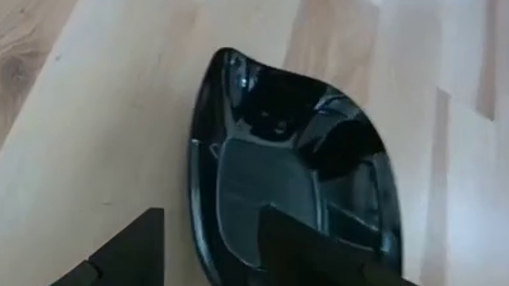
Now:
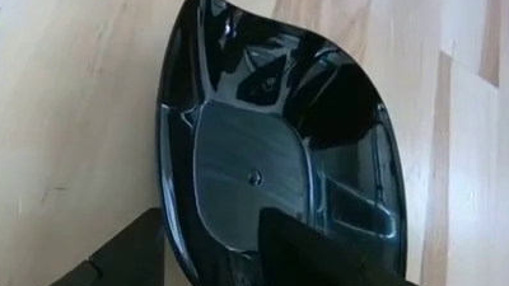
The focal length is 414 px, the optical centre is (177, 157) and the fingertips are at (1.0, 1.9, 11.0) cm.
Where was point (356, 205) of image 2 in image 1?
[356, 227]
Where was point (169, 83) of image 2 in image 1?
[199, 122]
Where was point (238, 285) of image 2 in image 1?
out of view
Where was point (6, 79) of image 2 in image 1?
[65, 113]
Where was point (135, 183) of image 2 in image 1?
[169, 203]
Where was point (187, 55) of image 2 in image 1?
[214, 101]
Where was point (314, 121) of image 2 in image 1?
[321, 156]
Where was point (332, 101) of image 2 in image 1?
[337, 140]
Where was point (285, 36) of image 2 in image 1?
[297, 86]
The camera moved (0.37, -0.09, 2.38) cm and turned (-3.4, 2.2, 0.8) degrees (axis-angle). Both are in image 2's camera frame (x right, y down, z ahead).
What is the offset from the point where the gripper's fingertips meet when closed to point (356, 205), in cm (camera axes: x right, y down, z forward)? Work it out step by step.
In image 1: (356, 227)
Lens distortion: small
Corrected for the turn = (356, 227) rotated by (3.4, -2.2, -0.8) degrees = (337, 199)
Shift in x = 337 - 356 = -19 px
Pixels from centre = 337 - 177 = 160 px
Depth = (focal length * move right - pixels from centre * move ahead) / shift = (414 * 0.37 - 160 * 2.38) / (-19) = (153.18 - 380.8) / (-19) = -227.62 / (-19) = 12.0 cm
Right of the camera = (x - centre x) * depth / focal length = (356 - 177) * 12.0 / 414 = 5.2 cm
Down from the camera = (y - centre y) * depth / focal length = (205 - 157) * 12.0 / 414 = 1.4 cm
Offset = (right, down, depth) - fingertips = (5.2, 1.4, 12.0) - (1.0, 1.9, 11.0) = (4.2, -0.5, 1.0) cm
Between the fingers? maybe
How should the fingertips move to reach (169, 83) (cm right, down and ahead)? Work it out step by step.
In image 1: (199, 122)
Lens distortion: small
Corrected for the turn = (199, 122) rotated by (3.4, -2.2, -0.8) degrees = (183, 97)
Shift in x = 183 - 169 = 14 px
Pixels from centre = 183 - 177 = 6 px
Depth = (focal length * move right - pixels from centre * move ahead) / shift = (414 * 0.37 - 6 * 2.38) / 14 = (153.18 - 14.28) / 14 = 138.9 / 14 = 9.9 cm
Right of the camera = (x - centre x) * depth / focal length = (169 - 177) * 9.9 / 414 = -0.2 cm
Down from the camera = (y - centre y) * depth / focal length = (83 - 157) * 9.9 / 414 = -1.8 cm
Offset = (right, down, depth) - fingertips = (-0.2, -1.8, 9.9) - (1.0, 1.9, 11.0) = (-1.2, -3.7, -1.1) cm
Between the fingers? no
